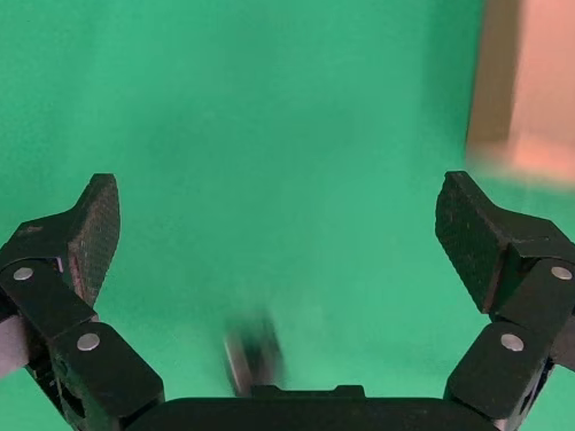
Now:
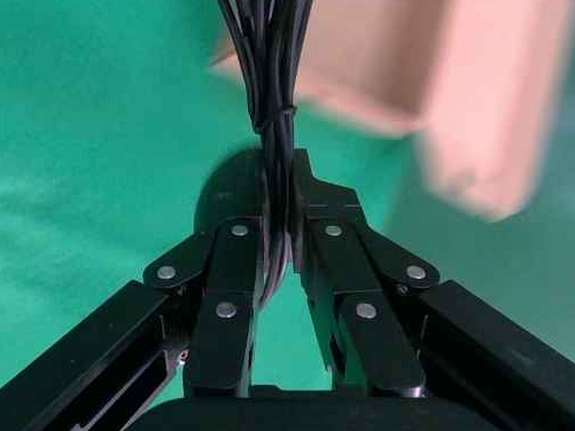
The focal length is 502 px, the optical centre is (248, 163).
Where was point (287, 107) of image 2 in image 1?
moved
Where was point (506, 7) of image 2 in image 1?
out of view
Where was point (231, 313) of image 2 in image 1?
on the gripper
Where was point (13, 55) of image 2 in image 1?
[254, 138]
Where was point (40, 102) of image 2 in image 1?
[285, 183]
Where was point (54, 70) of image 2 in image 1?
[293, 147]
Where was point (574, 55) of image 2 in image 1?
out of view
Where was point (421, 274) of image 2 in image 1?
on the gripper
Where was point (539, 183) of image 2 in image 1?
out of view
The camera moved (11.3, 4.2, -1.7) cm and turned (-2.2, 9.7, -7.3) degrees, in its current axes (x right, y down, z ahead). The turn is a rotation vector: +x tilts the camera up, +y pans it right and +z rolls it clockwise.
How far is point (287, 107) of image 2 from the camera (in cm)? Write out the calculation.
Match in image 1: it moved, so can't triangulate
Depth ≈ 13.4 cm
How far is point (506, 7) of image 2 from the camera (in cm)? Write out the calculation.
Match in image 1: out of view, so can't triangulate
Depth ≈ 50.8 cm
